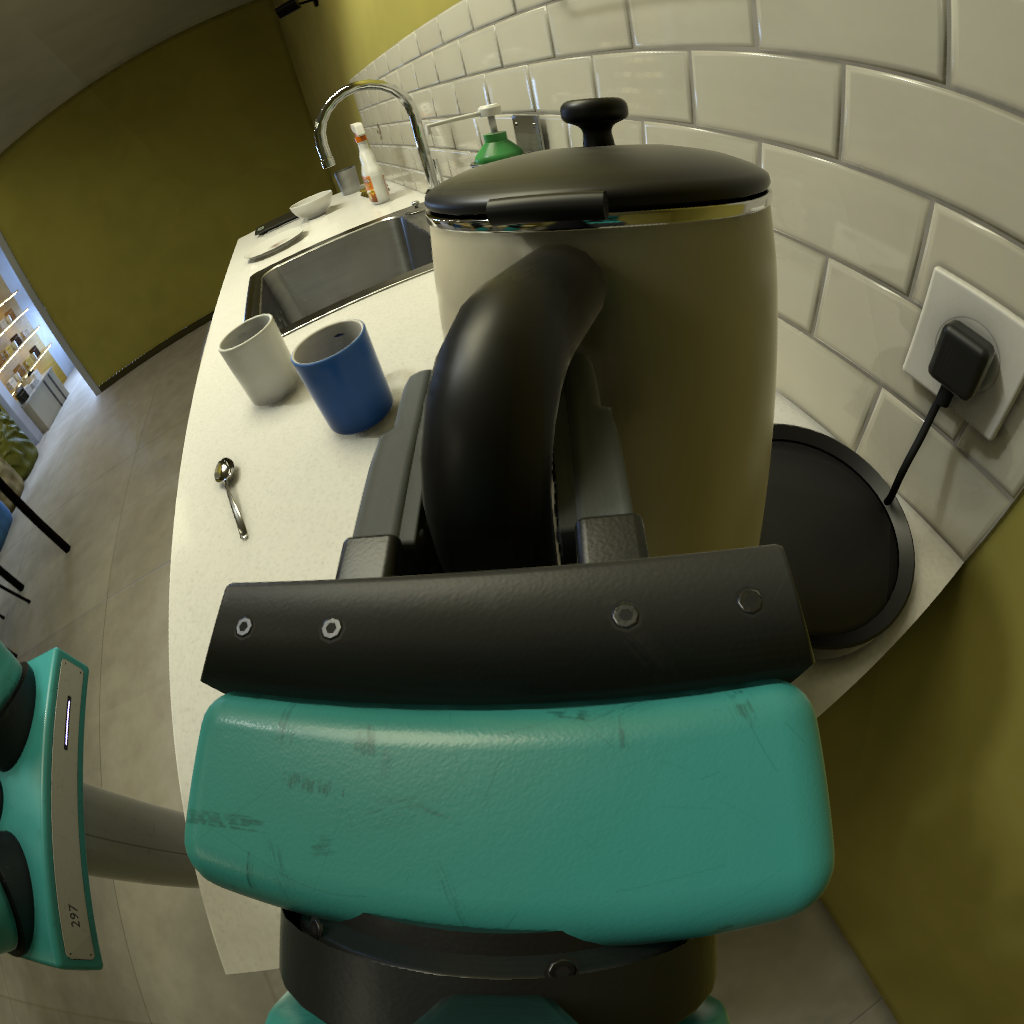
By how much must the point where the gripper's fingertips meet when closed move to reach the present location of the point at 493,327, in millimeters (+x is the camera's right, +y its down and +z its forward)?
(-2, -4, -53)

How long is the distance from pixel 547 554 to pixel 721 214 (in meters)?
0.096

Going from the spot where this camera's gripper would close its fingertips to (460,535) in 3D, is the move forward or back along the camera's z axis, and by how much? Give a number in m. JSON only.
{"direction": "back", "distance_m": 0.048}

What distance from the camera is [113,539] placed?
6.275 feet

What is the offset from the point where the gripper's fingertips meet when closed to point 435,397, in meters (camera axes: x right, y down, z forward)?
(-0.011, 0.007, -0.051)

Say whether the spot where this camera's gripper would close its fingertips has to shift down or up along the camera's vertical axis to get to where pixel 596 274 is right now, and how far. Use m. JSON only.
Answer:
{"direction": "up", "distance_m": 0.030}

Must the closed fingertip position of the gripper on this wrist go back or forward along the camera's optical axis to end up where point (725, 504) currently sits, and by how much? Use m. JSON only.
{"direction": "forward", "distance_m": 0.033}

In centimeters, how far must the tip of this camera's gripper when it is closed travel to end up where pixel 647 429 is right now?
4.1

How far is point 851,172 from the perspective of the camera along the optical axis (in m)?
0.212

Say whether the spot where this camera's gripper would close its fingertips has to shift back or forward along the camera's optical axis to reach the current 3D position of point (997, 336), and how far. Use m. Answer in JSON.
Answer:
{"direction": "forward", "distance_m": 0.037}

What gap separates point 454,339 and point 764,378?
0.372 feet

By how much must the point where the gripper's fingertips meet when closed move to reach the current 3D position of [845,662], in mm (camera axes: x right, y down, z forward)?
(216, 123, 120)

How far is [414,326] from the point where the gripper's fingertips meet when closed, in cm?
53.6

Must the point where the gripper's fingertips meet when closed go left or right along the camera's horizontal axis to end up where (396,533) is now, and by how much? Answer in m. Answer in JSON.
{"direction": "left", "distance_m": 0.020}

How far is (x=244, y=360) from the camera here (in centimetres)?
49.2

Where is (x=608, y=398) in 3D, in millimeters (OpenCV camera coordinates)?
(27, -32, 130)

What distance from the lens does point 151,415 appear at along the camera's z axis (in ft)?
8.730

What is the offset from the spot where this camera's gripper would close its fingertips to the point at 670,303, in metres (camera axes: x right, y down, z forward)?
(0.042, -0.027, -0.018)

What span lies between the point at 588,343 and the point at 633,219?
0.035 m

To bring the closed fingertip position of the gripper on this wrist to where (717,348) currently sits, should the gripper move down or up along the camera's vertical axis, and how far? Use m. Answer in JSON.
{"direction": "up", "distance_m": 0.020}
